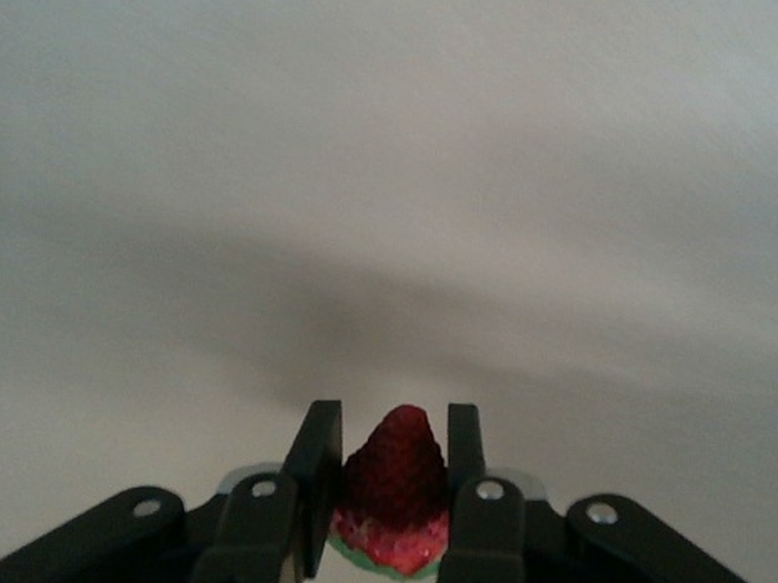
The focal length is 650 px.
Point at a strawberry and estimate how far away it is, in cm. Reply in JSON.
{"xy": [389, 518], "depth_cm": 14.1}
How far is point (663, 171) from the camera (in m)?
0.184
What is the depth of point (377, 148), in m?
0.191
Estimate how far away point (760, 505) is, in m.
0.207
